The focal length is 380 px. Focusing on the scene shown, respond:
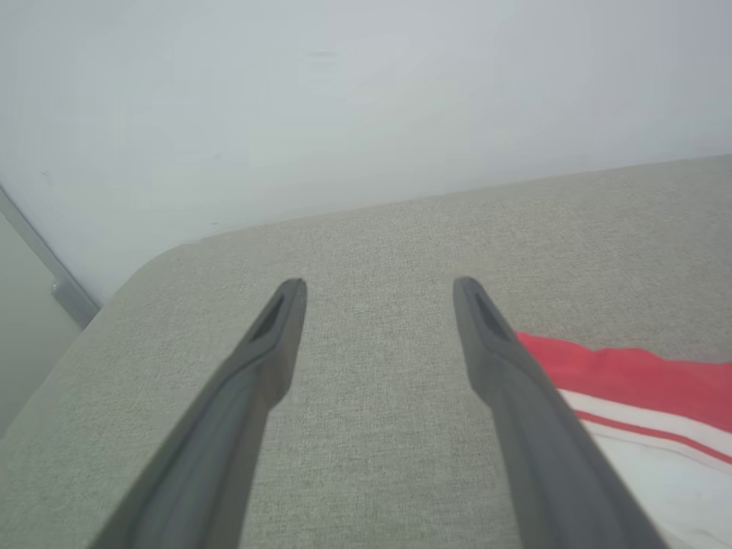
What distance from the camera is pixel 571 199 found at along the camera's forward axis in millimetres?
379

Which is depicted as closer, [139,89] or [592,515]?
[592,515]

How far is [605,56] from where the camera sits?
18.88 inches

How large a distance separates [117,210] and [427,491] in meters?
0.72

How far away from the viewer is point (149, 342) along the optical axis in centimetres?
35.1

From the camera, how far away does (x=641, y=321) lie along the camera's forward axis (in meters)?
0.24

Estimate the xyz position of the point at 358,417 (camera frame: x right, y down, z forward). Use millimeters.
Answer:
(-4, 89, 237)

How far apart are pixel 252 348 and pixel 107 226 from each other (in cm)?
78.6

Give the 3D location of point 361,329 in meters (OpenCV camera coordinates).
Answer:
(-0.004, 0.042, 0.294)

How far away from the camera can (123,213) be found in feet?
2.27

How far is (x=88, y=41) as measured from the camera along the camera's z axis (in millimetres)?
516

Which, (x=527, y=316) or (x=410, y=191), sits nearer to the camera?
(x=527, y=316)

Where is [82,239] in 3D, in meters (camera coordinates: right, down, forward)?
(-0.541, -0.067, 0.736)

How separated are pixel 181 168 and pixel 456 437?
611mm

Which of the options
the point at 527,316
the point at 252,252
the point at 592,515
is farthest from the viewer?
the point at 252,252

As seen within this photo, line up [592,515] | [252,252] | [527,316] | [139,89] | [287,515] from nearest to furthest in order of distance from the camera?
[592,515], [287,515], [527,316], [252,252], [139,89]

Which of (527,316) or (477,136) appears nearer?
(527,316)

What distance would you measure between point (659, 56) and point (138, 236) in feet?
2.98

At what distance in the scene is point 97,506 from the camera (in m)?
0.24

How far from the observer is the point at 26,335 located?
0.71 meters

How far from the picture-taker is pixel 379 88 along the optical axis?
0.53 meters

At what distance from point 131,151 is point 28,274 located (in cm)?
33.9

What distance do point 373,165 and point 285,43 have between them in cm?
20.9
